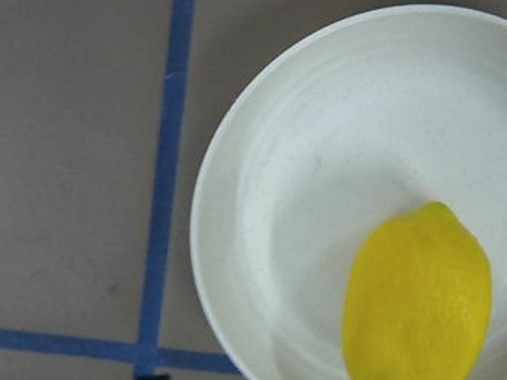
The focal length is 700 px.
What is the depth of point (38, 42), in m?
0.309
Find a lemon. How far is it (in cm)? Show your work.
Position in the image: (418, 311)
Edge pixels: (344, 310), (489, 310)
Span in pixels = 489 - 344 = 145 px
Real span ≈ 6.1 cm
Depth = focal length * real span / span in pixels = 700 * 6.1 / 145 = 29.4 cm
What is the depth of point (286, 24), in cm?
31.2
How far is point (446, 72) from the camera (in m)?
0.315
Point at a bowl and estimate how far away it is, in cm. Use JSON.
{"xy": [404, 106], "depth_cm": 31.8}
